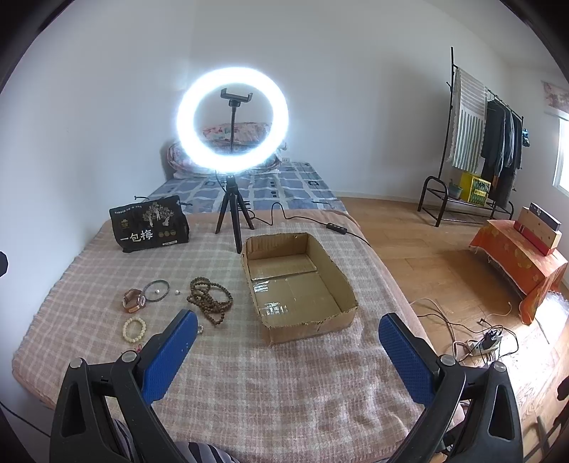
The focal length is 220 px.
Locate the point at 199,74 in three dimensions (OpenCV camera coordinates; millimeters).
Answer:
(-682, -1374, 1237)

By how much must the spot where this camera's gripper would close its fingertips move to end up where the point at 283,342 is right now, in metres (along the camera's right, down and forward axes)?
(-0.004, 0.124, 0.219)

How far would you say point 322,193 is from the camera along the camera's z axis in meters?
1.062

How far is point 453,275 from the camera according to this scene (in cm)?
101.4

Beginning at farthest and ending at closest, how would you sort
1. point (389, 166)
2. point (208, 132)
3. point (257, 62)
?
point (389, 166)
point (257, 62)
point (208, 132)

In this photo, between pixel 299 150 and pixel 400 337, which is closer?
pixel 400 337

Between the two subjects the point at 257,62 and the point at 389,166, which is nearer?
the point at 257,62

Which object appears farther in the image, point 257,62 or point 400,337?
point 257,62

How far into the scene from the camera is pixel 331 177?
6.075ft

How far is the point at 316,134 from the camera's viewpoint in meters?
1.632

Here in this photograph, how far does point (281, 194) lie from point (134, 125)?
2.784 ft

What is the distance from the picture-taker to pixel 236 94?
40.1cm

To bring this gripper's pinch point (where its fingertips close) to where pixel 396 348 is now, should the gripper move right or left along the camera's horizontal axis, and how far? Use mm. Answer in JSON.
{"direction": "right", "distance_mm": 50}

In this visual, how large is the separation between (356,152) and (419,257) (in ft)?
3.520

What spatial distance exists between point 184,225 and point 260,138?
0.822 meters

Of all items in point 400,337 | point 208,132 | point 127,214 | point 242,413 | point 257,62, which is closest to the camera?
point 400,337

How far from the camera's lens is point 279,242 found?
0.537 m

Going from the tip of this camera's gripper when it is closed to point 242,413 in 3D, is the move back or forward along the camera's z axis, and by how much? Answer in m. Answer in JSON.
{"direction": "forward", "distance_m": 0.113}

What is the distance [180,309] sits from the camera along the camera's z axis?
396 mm

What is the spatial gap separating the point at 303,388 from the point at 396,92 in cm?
215.4

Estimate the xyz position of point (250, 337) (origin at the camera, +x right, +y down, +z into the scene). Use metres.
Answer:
(-0.061, 0.156, 0.358)

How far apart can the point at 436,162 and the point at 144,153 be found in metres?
2.493

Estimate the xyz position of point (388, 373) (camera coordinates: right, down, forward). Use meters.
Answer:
(0.168, 0.206, 0.288)

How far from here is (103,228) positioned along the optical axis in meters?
0.639

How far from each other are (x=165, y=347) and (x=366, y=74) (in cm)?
207.5

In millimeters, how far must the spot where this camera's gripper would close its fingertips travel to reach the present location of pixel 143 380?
91

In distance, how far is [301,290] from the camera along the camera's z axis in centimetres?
45.4
